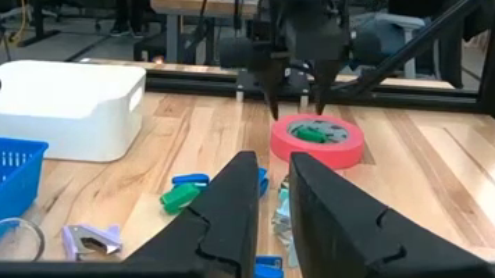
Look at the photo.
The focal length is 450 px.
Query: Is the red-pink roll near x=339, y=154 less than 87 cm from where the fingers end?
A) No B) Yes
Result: B
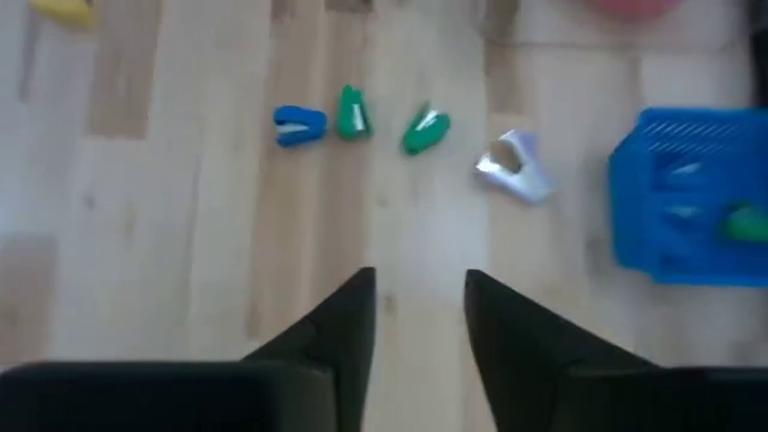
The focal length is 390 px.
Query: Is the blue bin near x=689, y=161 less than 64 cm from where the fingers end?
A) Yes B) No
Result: A
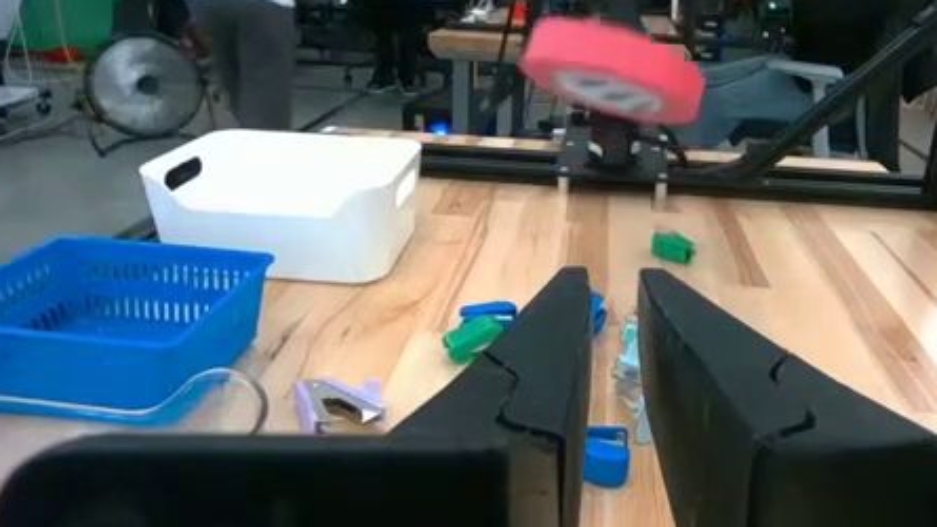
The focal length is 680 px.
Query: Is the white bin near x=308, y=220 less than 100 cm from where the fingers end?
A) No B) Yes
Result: B
